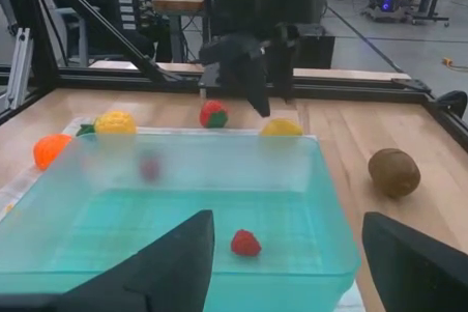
(1) Looking at this photo, which side of the red berry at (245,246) holds the orange pumpkin, left or right?
Solution: left
(2) If you cut out the orange pumpkin and the red berry and pasted them in a row reversing their left-to-right order, which would be leftmost, the orange pumpkin or the red berry?
Solution: the red berry
